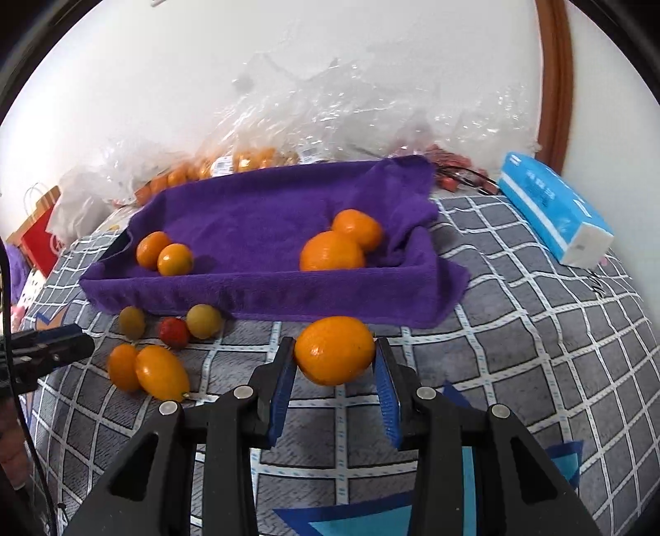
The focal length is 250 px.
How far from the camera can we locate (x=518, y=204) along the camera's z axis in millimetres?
239

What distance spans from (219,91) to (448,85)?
0.44 m

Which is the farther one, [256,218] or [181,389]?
[256,218]

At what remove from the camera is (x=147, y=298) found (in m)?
0.16

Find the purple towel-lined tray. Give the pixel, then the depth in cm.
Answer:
[263,294], 15.5 cm

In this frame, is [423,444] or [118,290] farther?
[118,290]

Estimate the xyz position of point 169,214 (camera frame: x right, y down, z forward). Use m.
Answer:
(-0.235, -0.095, 0.296)

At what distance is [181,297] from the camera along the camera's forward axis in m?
0.16

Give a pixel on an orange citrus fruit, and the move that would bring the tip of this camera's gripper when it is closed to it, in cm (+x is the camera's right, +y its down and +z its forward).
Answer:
[333,349], offset (-0.2, -0.8, -2.7)

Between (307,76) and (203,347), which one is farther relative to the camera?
(307,76)

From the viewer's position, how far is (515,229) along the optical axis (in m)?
0.21

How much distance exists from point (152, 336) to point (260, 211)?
18.4cm

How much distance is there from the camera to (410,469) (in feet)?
0.31

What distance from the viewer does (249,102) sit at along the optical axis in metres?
0.33

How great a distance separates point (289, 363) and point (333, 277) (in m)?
0.06

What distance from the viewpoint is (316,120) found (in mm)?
323

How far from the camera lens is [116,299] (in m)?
0.16

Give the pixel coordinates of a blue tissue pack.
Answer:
(553, 205)

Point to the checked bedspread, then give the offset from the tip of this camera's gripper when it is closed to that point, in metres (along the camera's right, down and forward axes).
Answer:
(516, 338), offset (0.115, 0.001, 0.000)

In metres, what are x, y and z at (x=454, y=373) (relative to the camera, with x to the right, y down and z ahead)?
(0.069, 0.054, 0.129)

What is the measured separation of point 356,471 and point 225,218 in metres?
0.28
